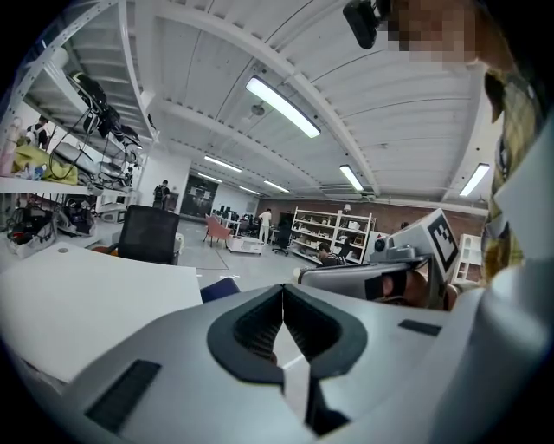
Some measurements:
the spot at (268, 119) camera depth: 206.5 centimetres
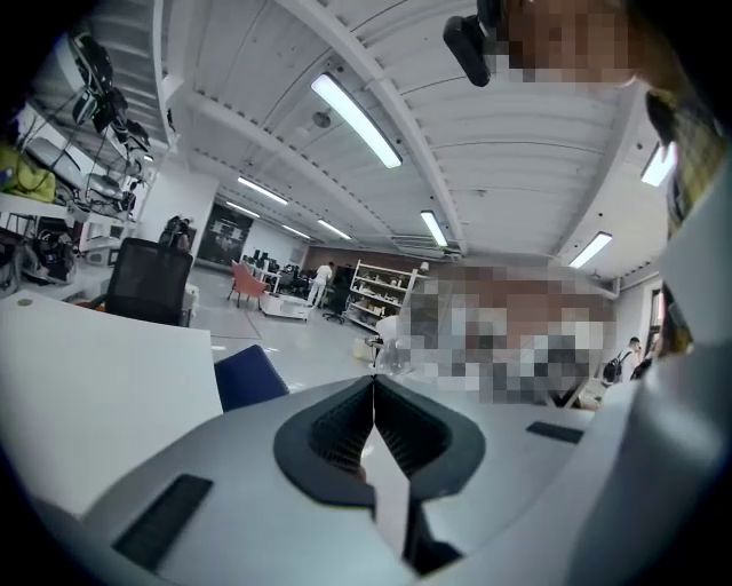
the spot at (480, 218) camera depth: 259.7 centimetres
